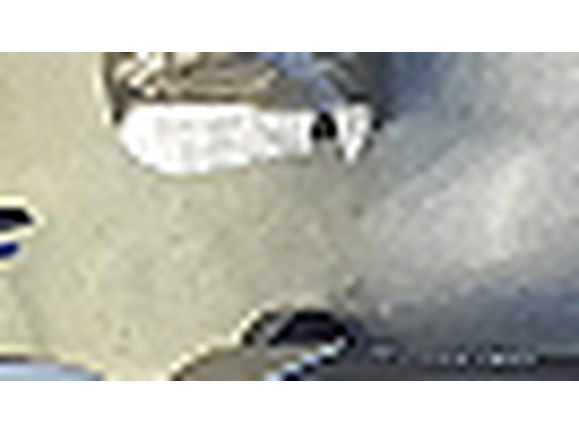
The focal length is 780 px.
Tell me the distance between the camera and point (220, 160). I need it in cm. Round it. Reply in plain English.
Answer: The scene depth at point (220, 160) is 79 centimeters.
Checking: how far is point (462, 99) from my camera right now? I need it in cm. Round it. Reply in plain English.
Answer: The camera is separated from point (462, 99) by 71 centimeters.
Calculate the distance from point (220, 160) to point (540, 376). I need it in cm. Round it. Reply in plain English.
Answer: The direct distance between point (220, 160) and point (540, 376) works out to 41 centimeters.
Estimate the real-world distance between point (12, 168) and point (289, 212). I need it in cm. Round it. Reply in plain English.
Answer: In the real scene, point (12, 168) and point (289, 212) are separated by 65 centimeters, point to point.
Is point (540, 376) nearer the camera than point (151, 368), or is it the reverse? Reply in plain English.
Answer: Between point (151, 368) and point (540, 376), the nearer to the camera turns out to be point (540, 376).
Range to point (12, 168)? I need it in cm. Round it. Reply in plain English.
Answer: Seen from the camera, point (12, 168) lies at a depth of 139 centimeters.
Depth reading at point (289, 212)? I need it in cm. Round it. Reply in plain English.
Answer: Point (289, 212) has a depth from the camera of 91 centimeters.
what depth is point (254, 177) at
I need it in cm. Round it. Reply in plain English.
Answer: The range from the camera to point (254, 177) is 94 centimeters.
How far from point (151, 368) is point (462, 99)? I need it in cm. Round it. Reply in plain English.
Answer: The 3D distance between point (462, 99) and point (151, 368) comes to 67 centimeters.
